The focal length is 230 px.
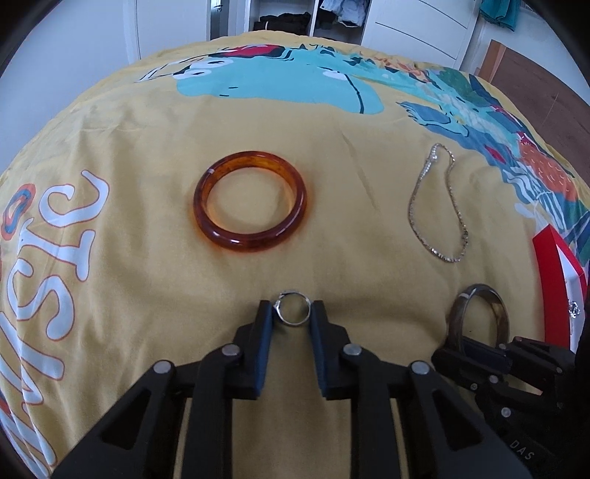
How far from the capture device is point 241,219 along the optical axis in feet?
0.44

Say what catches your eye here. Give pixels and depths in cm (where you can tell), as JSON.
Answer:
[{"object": "yellow bedspread", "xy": [148, 276], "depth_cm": 10.8}, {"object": "rigid amber bangle", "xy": [251, 206]}, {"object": "limp silver chain", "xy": [439, 206]}, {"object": "small silver ring", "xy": [294, 308]}]

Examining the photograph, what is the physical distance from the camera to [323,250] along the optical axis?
129 millimetres

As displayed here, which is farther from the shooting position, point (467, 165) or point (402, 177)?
point (467, 165)

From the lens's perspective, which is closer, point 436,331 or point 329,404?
point 329,404

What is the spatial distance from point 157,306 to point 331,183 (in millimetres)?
136

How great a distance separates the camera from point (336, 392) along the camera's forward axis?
66 mm

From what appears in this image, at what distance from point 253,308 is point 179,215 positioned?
77 millimetres

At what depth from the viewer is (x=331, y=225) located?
138 mm

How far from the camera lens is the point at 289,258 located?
12.5 centimetres

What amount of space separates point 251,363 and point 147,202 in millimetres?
129

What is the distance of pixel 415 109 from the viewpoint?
0.28 metres

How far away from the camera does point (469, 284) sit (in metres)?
0.13

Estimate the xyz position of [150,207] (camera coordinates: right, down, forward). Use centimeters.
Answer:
(-9.7, -2.8, 13.2)

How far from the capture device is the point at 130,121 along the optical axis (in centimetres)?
18.5

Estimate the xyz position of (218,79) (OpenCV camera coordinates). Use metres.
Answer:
(-0.112, -0.256, 0.258)

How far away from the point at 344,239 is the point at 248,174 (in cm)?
8.1

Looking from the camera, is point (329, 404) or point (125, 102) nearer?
point (329, 404)
